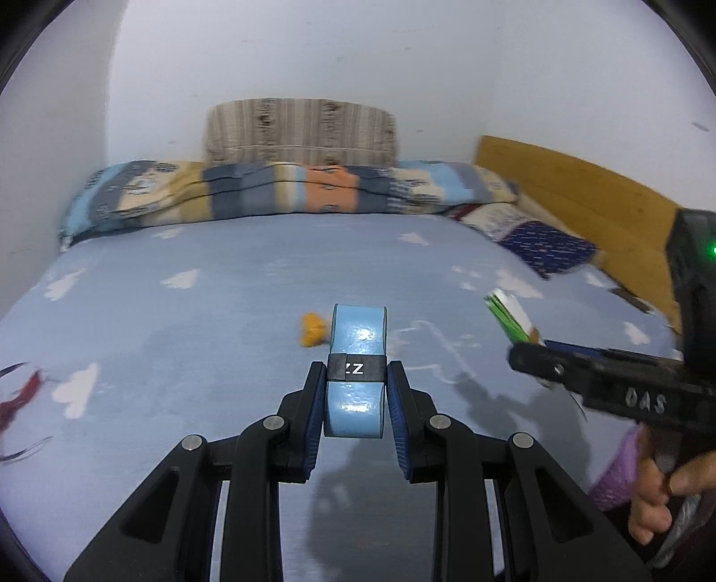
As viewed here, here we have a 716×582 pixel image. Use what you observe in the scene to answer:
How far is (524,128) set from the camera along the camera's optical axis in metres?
0.980

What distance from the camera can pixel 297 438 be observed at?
7.3 cm

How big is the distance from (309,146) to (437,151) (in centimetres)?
70.3

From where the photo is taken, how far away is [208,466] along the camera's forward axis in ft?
0.195

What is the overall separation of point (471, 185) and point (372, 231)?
501mm

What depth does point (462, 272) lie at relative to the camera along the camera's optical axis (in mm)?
586

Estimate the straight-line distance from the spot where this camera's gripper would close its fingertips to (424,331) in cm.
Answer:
27.9

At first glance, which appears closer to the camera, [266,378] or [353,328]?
[353,328]

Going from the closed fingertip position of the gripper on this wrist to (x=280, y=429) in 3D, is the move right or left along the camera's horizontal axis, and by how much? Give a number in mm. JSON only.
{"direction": "left", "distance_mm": 23}

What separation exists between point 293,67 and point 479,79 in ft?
3.242

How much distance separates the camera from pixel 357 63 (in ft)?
2.876

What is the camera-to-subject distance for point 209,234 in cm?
63.8

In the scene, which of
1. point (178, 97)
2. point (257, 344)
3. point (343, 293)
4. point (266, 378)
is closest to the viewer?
point (266, 378)

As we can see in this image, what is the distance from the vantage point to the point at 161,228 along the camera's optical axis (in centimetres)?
66.1

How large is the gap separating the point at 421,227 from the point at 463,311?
470mm

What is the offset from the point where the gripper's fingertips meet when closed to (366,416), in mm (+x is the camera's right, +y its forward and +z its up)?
(4, -23, -14)

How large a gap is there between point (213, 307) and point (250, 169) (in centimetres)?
57.9

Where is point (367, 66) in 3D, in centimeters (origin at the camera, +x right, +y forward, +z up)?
(4.7, 89.3, 103.0)

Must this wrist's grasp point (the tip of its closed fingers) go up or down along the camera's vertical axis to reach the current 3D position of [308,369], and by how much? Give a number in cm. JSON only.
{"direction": "down", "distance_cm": 4.7}

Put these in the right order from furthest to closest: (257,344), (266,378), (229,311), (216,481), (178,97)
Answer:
(178,97) > (229,311) > (257,344) > (266,378) > (216,481)

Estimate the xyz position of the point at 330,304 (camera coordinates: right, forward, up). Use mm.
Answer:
(-41, 426, -8)

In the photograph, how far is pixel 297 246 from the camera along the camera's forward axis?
612 mm

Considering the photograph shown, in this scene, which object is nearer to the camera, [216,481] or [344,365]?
[216,481]

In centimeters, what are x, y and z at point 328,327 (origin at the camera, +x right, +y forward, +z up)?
(-3.6, 35.0, -3.7)

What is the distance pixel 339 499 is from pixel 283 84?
1.277m

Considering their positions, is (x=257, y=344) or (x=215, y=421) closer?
(x=215, y=421)

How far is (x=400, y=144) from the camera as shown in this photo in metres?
1.166
